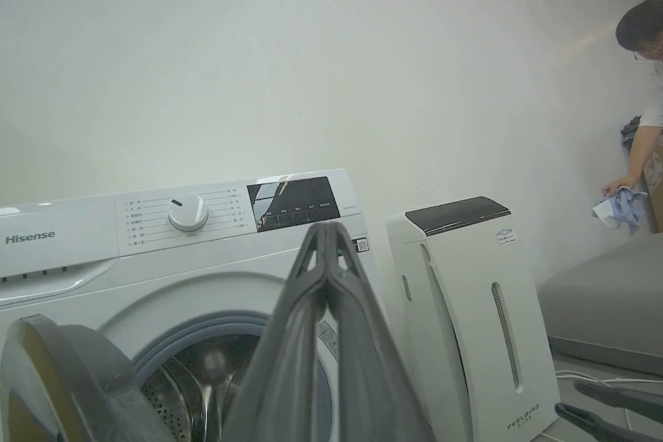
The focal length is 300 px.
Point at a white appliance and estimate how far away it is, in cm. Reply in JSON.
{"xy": [480, 363], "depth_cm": 79.9}
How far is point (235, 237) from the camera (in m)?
0.468
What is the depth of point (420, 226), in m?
0.834
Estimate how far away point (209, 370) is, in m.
0.759
